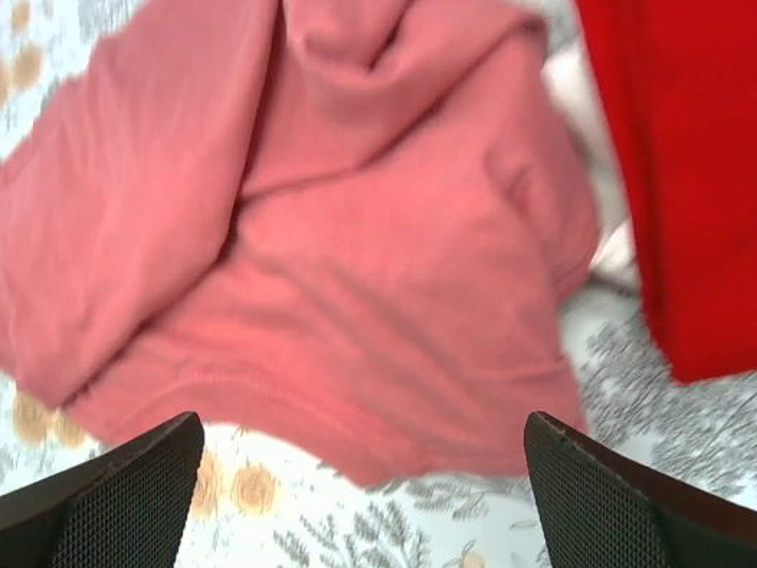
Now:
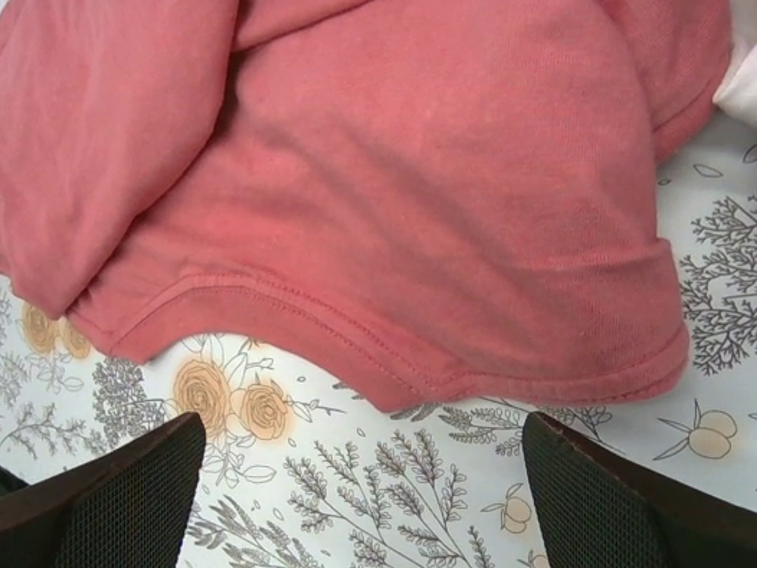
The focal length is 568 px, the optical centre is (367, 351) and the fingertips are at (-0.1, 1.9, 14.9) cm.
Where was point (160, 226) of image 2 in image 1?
[164, 332]
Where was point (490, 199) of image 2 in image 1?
[445, 327]
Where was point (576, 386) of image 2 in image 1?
[511, 461]
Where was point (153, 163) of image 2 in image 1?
[163, 280]
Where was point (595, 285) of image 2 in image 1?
[521, 389]
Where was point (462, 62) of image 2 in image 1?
[425, 234]
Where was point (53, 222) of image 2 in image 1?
[64, 327]
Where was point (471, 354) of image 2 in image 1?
[432, 438]
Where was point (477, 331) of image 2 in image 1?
[436, 421]
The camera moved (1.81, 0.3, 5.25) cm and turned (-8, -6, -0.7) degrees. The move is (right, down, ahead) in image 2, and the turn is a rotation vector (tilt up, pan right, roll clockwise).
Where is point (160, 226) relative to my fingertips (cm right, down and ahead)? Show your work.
Match in image 1: (164, 332)
Lens distortion: small
Corrected for the turn = (164, 332) rotated by (8, 6, 0.7) degrees = (227, 251)
Parallax in x = 227 - 160 = 67 px
Pixels from centre = 227 - 367 = -140 px
Depth = (focal length * move right - pixels from centre * move ahead) / parallax = (568 * 1.81 - (-140) * 5.25) / 67 = (1028.08 - (-735)) / 67 = 1763.08 / 67 = 26.3 cm
Right of the camera = (x - centre x) * depth / focal length = (160 - 367) * 26.3 / 568 = -9.6 cm
Down from the camera = (y - centre y) * depth / focal length = (226 - 351) * 26.3 / 568 = -5.8 cm
From the fingertips = (right, down, depth) - fingertips = (-9.6, -5.8, 26.3) - (-0.1, 1.9, 14.9) = (-9.5, -7.7, 11.4) cm
Is that point where the fingertips would close? no
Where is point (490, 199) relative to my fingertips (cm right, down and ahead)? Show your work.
Match in image 1: (445, 327)
Lens distortion: small
Corrected for the turn = (445, 327) rotated by (8, 6, 0.7) degrees = (509, 247)
Parallax in y = 247 - 199 = 48 px
Pixels from centre = 247 - 351 = -104 px
Depth = (focal length * move down - pixels from centre * move ahead) / parallax = (568 * 0.3 - (-104) * 5.25) / 48 = (170.4 - (-546)) / 48 = 716.4 / 48 = 14.9 cm
Right of the camera = (x - centre x) * depth / focal length = (490 - 367) * 14.9 / 568 = 3.2 cm
Down from the camera = (y - centre y) * depth / focal length = (199 - 351) * 14.9 / 568 = -4.0 cm
From the fingertips = (right, down, depth) - fingertips = (3.2, -4.0, 14.9) - (-0.1, 1.9, 14.9) = (3.3, -5.9, 0.0) cm
Is that point where the fingertips would close? no
